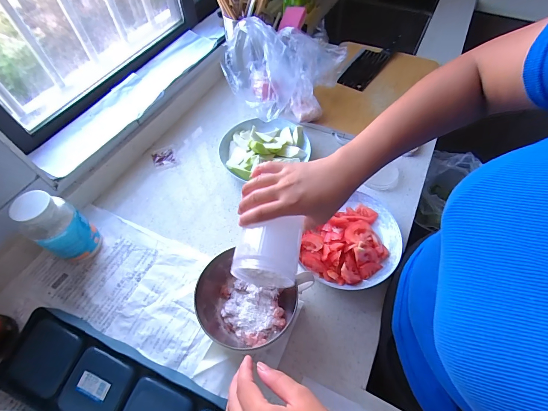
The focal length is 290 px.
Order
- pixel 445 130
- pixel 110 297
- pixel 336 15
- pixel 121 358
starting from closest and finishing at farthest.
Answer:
pixel 445 130, pixel 121 358, pixel 110 297, pixel 336 15

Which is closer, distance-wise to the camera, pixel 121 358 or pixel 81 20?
pixel 121 358

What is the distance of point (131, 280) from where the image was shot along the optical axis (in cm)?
50.6

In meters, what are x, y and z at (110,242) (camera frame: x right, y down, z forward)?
(-0.304, 0.069, 0.542)

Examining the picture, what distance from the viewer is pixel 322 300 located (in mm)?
488

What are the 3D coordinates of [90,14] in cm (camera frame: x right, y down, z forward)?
(-44.4, -46.4, 70.8)

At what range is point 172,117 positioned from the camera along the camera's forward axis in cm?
73.3

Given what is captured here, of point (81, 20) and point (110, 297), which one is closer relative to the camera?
point (110, 297)

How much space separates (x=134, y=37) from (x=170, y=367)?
2.869 feet

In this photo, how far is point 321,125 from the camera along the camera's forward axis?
27.38 inches

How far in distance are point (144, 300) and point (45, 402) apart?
17.2 cm

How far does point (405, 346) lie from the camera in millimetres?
385

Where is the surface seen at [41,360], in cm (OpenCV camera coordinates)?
(-33.8, 22.5, 42.5)

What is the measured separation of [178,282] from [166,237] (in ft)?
0.309

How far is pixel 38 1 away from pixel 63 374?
733 millimetres

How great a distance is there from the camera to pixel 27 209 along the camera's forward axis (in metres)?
0.424

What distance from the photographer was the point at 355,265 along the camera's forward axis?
0.489 m

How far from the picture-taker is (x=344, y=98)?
753 millimetres

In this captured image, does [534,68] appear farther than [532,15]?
No

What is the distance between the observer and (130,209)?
1.924ft

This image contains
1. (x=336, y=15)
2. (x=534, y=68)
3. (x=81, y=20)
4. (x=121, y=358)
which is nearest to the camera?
(x=534, y=68)

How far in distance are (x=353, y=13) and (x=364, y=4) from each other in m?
0.045

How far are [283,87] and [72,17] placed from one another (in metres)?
0.520
